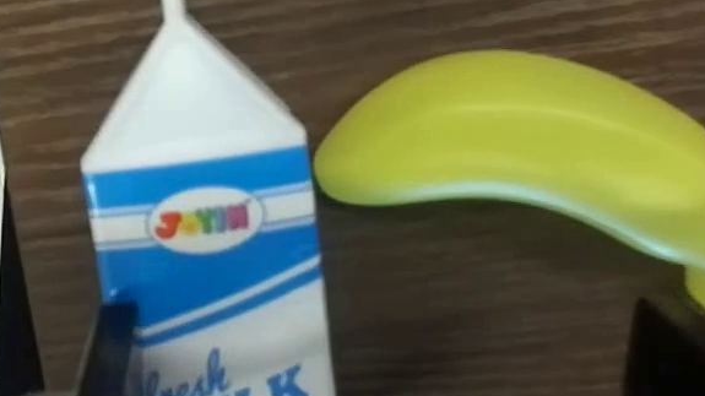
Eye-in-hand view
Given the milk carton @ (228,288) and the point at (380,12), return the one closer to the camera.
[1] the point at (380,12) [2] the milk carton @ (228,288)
[2] the milk carton @ (228,288)
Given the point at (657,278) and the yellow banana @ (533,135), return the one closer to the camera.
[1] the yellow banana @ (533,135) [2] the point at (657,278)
[1] the yellow banana @ (533,135)
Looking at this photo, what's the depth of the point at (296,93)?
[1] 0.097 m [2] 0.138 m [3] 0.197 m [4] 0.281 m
[3] 0.197 m
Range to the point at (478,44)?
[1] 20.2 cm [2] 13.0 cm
[1] 20.2 cm
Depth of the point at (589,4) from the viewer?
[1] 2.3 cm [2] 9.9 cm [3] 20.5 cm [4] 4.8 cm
[3] 20.5 cm
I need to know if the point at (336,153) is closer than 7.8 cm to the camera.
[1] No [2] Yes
[1] No
